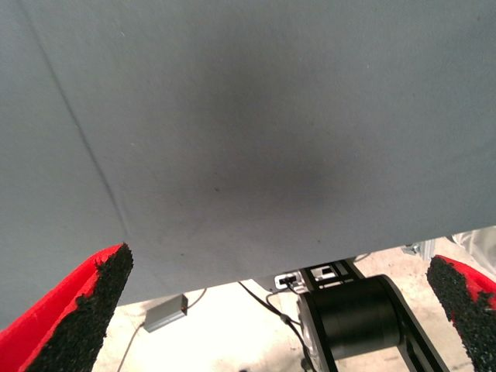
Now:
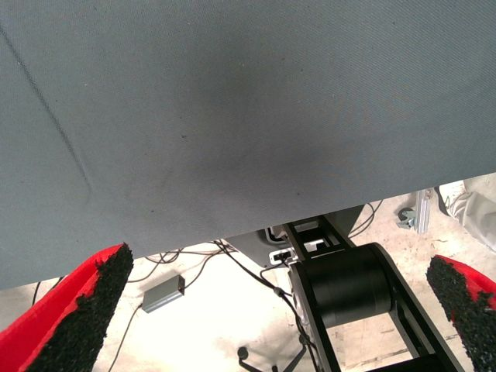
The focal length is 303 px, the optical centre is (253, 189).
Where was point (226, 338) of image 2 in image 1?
[227, 361]
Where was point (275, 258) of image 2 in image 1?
[281, 282]
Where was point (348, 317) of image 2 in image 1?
[357, 350]
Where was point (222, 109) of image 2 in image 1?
[254, 166]
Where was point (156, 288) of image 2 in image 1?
[158, 307]
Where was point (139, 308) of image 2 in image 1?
[141, 327]
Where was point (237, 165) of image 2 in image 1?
[264, 215]
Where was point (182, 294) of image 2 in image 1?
[185, 314]
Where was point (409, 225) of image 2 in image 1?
[415, 251]
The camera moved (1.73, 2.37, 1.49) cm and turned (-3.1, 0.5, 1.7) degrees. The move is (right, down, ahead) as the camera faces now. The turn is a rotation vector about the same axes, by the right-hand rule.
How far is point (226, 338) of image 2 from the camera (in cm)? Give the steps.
In image 1: (227, 361)
Lens distortion: small
With the camera's turn undone = (227, 361) rotated by (3.1, -0.5, -1.7) degrees = (230, 341)
Shift in x = 230 - 226 = 4 px, too small to triangulate
Depth ≈ 170.5 cm
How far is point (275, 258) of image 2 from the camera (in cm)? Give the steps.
In image 1: (281, 282)
Lens distortion: small
With the camera's turn undone = (281, 282) rotated by (3.1, -0.5, -1.7) degrees = (280, 263)
Shift in x = 280 - 275 = 5 px, too small to triangulate
Depth ≈ 101.5 cm
